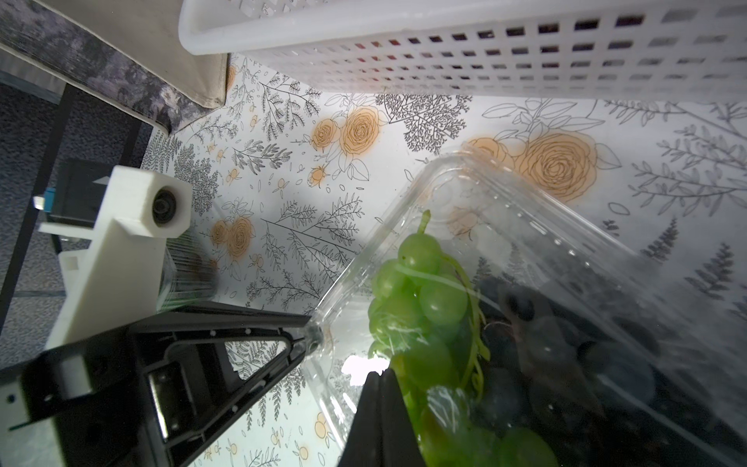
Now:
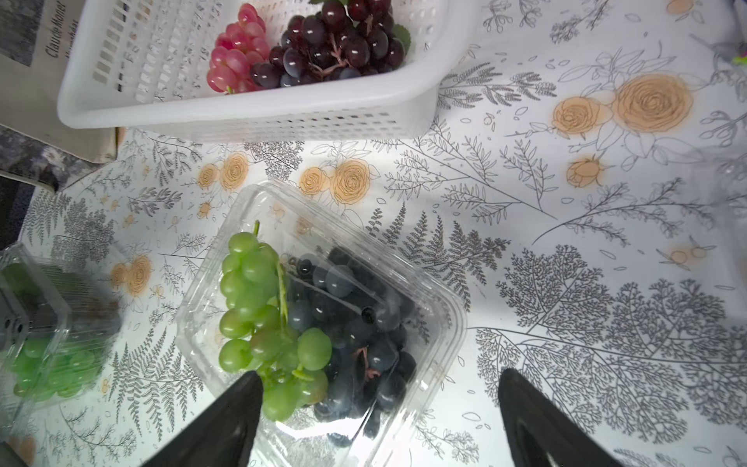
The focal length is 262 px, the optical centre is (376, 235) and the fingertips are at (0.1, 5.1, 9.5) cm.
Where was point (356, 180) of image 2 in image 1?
[567, 167]
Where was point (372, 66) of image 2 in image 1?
out of view
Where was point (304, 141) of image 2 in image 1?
[473, 96]
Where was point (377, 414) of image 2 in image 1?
out of view
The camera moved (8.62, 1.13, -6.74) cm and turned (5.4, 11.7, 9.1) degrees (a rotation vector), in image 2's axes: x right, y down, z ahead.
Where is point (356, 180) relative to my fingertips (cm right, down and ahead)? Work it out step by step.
Match in image 1: (567, 167)
Lens distortion: small
Without the rotation = (567, 167) rotated by (-5.4, -11.7, -9.1) degrees = (483, 177)
Parallax in x = 483 − 356 = 127 px
Pixels from centre = 483 − 376 = 107 px
Depth = (focal length × move right − pixels from centre × move ahead) / parallax = (262 × 8.62 − 107 × (-6.74)) / 127 = (2258.44 − (-721.18)) / 127 = 2979.62 / 127 = 23.5 cm
Right of the camera ≈ -1.7 cm
Down from the camera ≈ -4.6 cm
From the fingertips = (right, down, depth) − fingertips = (-1.7, -4.6, 23.5) − (0.1, 5.1, 9.5) = (-1.8, -9.7, 14.0) cm
Between the fingers? no
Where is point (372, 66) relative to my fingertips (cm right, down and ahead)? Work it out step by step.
Match in image 1: out of view, so can't triangulate
Estimated depth ≈ 20.2 cm
Right of the camera ≈ -0.3 cm
Down from the camera ≈ -12.2 cm
From the fingertips = (right, down, depth) − fingertips = (-0.3, -12.2, 20.2) − (0.1, 5.1, 9.5) = (-0.4, -17.3, 10.7) cm
Between the fingers? no
